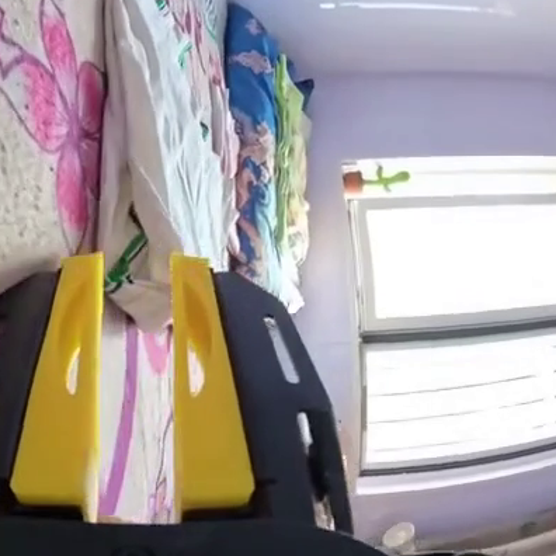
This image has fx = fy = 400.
> Estimate how far from the lens the spot at column 353, row 309 is.
approx. 7.6 feet
> depth of the spot at column 435, row 466
approx. 7.8 feet
> How far from the camera would you say the spot at column 319, row 101 is?
approx. 8.4 feet
> I'm wondering how far the spot at column 437, row 480 is from the spot at column 353, row 309.
approx. 4.0 feet
> Which is farther away in this picture, the spot at column 485, row 277 or the spot at column 398, row 18?
the spot at column 485, row 277
> How far do you reckon the spot at column 319, row 101 is from the spot at column 485, row 277?
approx. 5.1 feet
> Give me the range from the camera to the spot at column 362, row 489.
approx. 7.4 feet
> For this image, is the spot at column 437, row 480 less than 4.4 feet away from the camera? Write 1 for yes and 0 for no.
0
